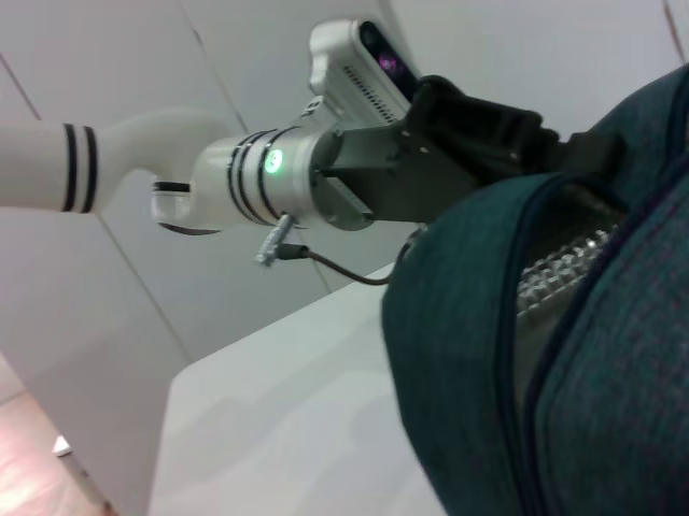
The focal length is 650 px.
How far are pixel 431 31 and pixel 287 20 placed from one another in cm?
29.3

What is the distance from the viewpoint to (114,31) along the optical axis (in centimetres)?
116.7

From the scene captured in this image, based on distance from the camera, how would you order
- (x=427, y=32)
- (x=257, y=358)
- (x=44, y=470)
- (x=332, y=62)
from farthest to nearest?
(x=44, y=470) > (x=427, y=32) > (x=257, y=358) > (x=332, y=62)

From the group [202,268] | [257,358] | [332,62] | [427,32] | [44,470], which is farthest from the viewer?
[44,470]

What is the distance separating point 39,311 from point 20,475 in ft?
3.618

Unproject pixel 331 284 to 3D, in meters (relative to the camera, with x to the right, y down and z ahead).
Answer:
(-0.045, 0.053, 1.406)

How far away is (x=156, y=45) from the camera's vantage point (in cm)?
118.4

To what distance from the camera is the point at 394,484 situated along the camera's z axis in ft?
1.285

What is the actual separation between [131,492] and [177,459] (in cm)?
116.8

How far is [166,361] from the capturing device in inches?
56.58

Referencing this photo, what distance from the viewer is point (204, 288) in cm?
138.1

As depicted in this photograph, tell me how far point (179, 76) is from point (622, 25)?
825mm

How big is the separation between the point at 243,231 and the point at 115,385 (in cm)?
46.0

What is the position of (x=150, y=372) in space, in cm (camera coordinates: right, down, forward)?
(-44.4, 24.8, 144.3)

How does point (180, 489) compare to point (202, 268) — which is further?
point (202, 268)

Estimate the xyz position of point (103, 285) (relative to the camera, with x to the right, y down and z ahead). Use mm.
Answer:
(-513, 53, 1357)

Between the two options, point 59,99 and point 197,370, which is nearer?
point 197,370

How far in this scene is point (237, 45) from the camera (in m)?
1.200

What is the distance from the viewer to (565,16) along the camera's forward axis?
70.5cm

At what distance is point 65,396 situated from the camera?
4.742ft

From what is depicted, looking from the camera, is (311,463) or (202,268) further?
(202,268)

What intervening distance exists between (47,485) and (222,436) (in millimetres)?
1794

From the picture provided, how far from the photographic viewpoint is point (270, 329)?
69.4 centimetres
